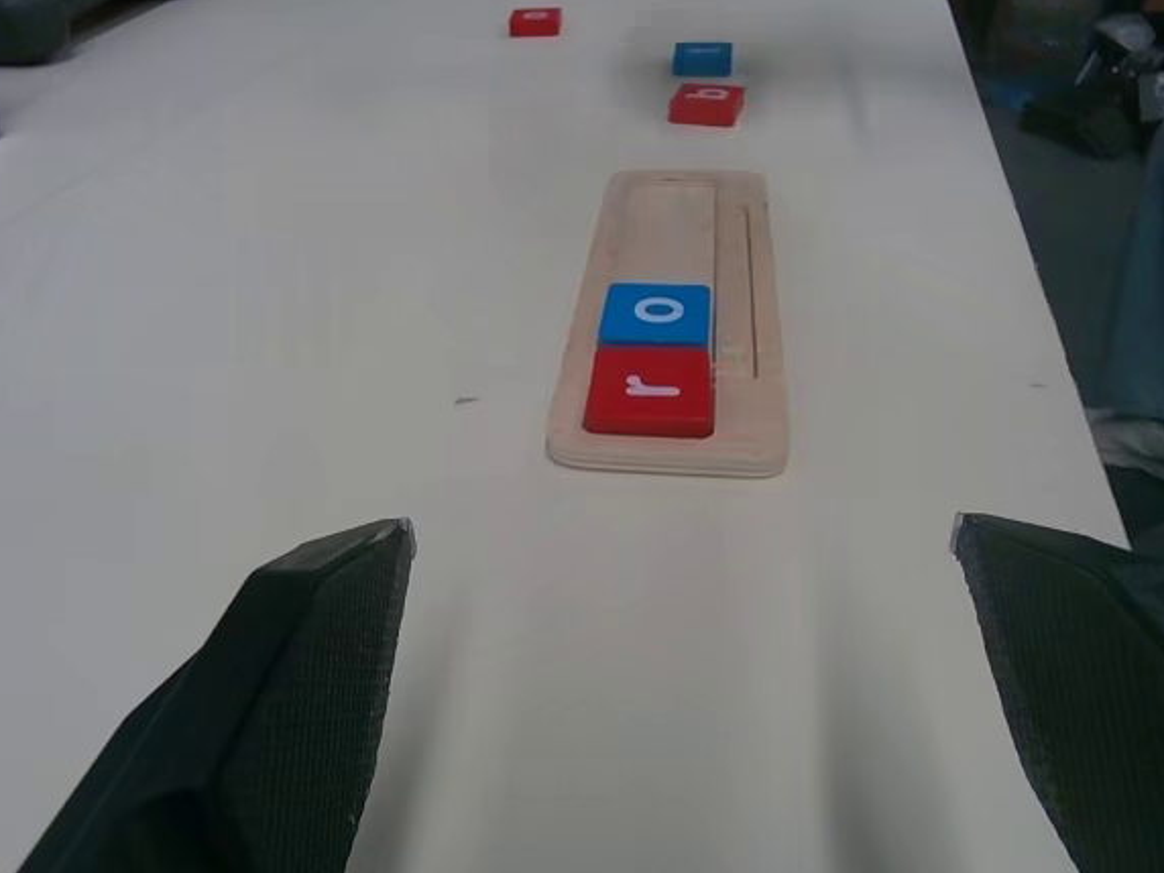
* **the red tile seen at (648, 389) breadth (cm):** 3.0
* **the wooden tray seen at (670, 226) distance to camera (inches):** 10.7
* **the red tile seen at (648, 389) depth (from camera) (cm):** 19.5
